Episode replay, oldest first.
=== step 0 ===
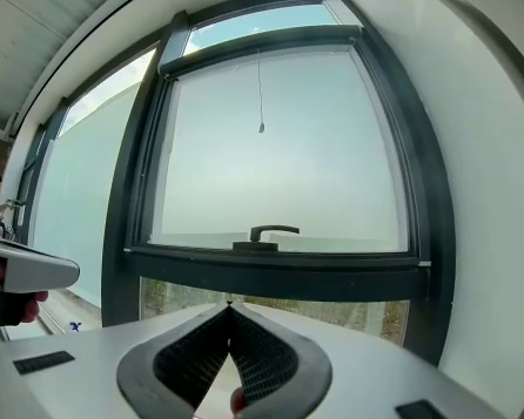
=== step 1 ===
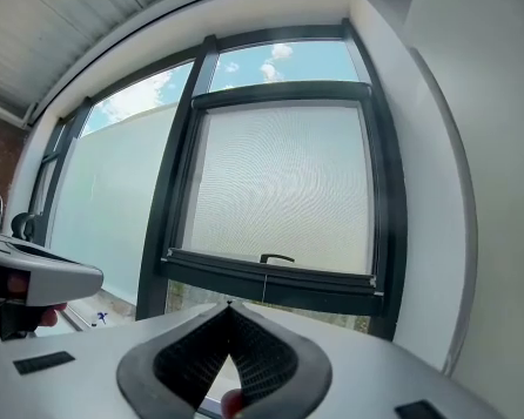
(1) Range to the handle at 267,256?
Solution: 638 millimeters, roughly.
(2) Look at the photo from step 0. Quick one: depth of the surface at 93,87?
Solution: It's roughly 980 millimeters from the lens.
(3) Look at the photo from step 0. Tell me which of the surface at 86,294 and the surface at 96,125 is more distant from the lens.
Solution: My answer is the surface at 96,125.
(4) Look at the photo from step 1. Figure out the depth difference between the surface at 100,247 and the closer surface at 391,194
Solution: Just about 260 millimeters.
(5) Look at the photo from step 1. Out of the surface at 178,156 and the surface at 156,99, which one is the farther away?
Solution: I'd go with the surface at 156,99.
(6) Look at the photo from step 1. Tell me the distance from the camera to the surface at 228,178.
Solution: It's about 769 millimeters away.
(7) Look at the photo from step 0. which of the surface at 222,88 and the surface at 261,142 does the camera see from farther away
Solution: the surface at 222,88
